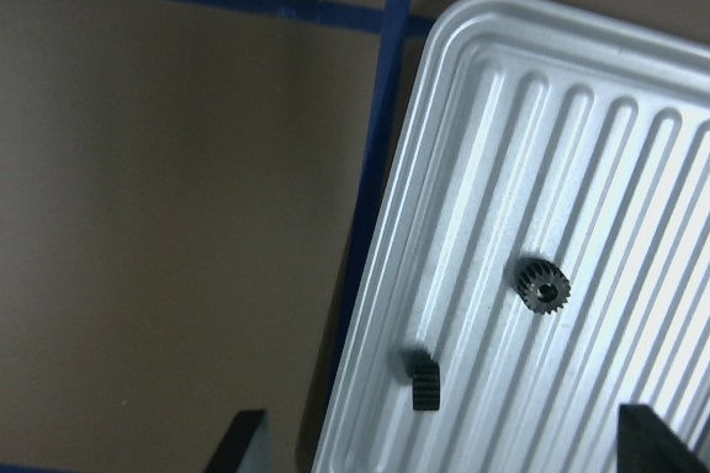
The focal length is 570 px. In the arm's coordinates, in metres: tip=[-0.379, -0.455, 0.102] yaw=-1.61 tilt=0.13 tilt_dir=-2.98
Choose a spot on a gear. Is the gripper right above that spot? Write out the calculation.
Gear: pixel (544, 287)
Where the gripper would land: (418, 296)
Offset right in the image ≈ 0.056 m
Offset up in the image ≈ 0.005 m
Image right, in the arm's axes = (cos(yaw), sin(yaw)) = (cos(-1.61), sin(-1.61)) = (-0.039, -0.999)
Image up, in the arm's axes = (-sin(yaw), cos(yaw)) = (0.999, -0.039)
Move = offset right · image right + offset up · image up = 0.056 · (-0.039, -0.999) + 0.005 · (0.999, -0.039) = (0.003, -0.056) m
Goal = tip + move = (-0.379, -0.455) + (0.003, -0.056) = (-0.376, -0.511) m
Distance to move = √(0.003² + (-0.056)²) = 0.056 m
Lined up (within 0.02 m)? 0.056 ≥ 0.02, so no
